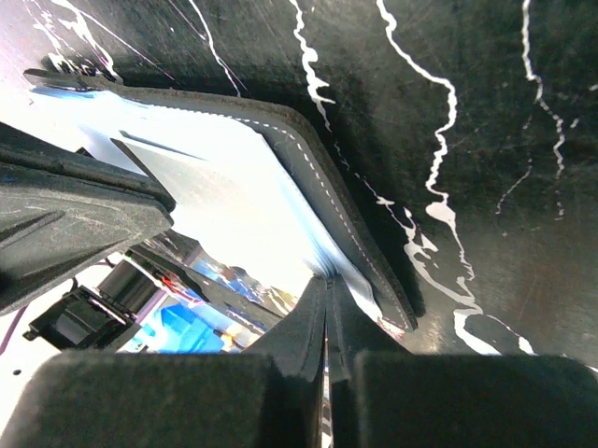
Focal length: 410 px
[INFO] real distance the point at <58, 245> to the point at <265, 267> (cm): 8
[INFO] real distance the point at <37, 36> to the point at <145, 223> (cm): 7
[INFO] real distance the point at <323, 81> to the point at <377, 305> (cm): 9
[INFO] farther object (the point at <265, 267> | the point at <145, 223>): point at <265, 267>
